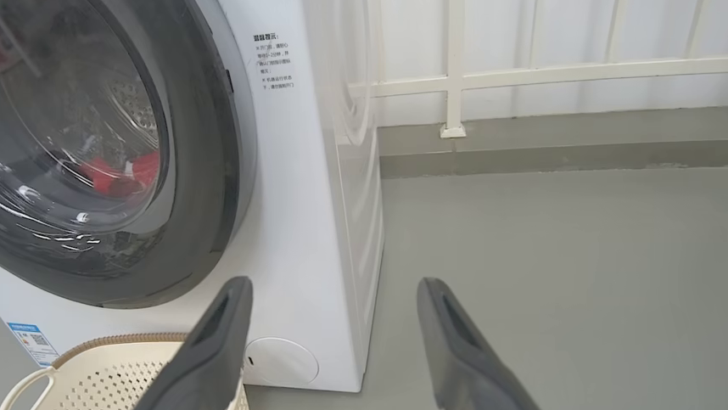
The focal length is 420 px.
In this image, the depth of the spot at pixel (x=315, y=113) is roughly 36.7 cm.
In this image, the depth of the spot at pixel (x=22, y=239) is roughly 44.0 cm.
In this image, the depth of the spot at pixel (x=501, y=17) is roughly 108.1 cm.
